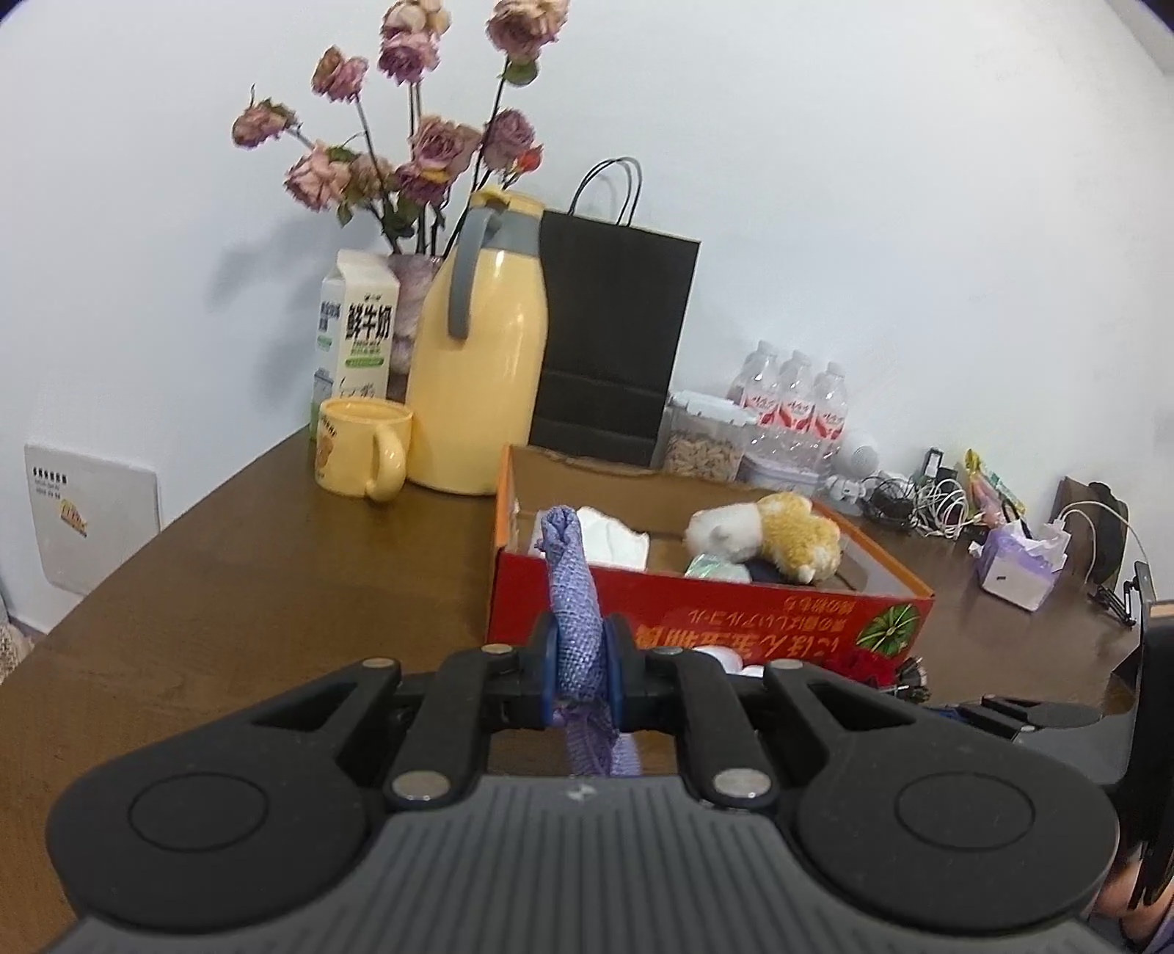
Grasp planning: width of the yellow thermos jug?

0.132 meters.

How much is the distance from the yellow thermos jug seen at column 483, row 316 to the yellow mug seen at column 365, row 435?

0.158 meters.

